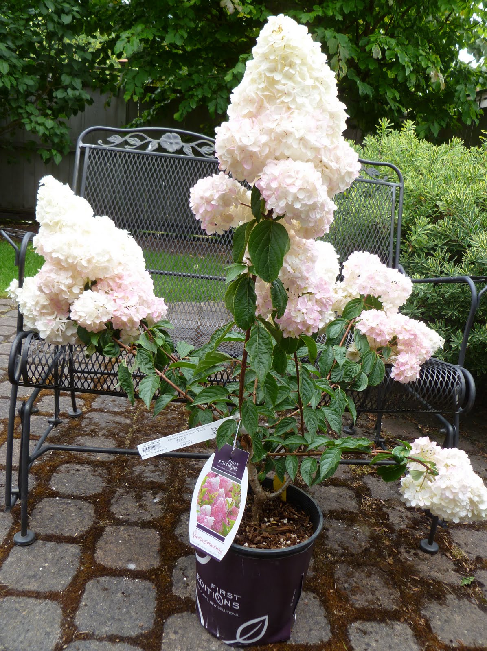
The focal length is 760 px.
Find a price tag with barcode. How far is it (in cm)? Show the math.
Pixel: (180, 439)
Edges: (139, 453), (232, 416)
Apparent size = sqrt((232 - 139)^2 + (453 - 416)^2) = 100 px
Real size ≈ 19.1 cm
Distance = focal length * real size / apparent size = 760 * 19.1 / 100 = 145.2 cm
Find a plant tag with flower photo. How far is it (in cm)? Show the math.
Pixel: (218, 502)
Edges: (207, 554), (231, 446)
Apparent size = sqrt((231 - 207)^2 + (554 - 446)^2) = 111 px
Real size ≈ 19.9 cm
Distance = focal length * real size / apparent size = 760 * 19.9 / 111 = 136.3 cm
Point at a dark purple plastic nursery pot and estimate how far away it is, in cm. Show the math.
Pixel: (256, 586)
Edges: (213, 634), (319, 509)
Apparent size = sqrt((319 - 213)^2 + (634 - 509)^2) = 164 px
Real size ≈ 30.6 cm
Distance = focal length * real size / apparent size = 760 * 30.6 / 164 = 141.8 cm
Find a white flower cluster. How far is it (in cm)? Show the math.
Pixel: (285, 132)
Edges: (285, 16), (297, 235)
Apparent size = sqrt((297 - 285)^2 + (235 - 16)^2) = 219 px
Real size ≈ 32.8 cm
Distance = focal length * real size / apparent size = 760 * 32.8 / 219 = 113.8 cm
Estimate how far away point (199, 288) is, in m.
2.175
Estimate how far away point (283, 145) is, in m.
1.128
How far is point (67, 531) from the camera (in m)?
1.726
